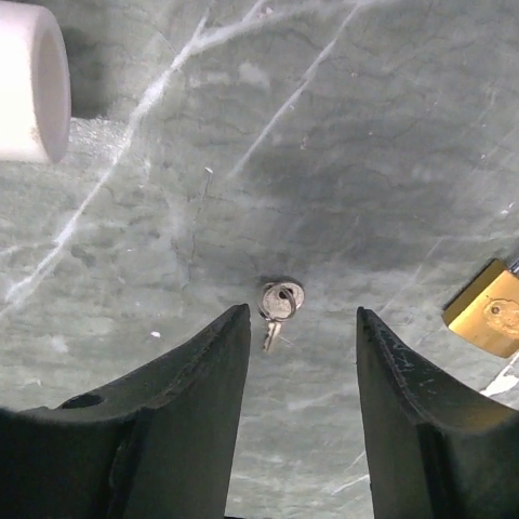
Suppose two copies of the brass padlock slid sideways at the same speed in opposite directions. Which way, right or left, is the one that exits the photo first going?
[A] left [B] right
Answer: B
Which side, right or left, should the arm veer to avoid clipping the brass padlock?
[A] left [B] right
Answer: A
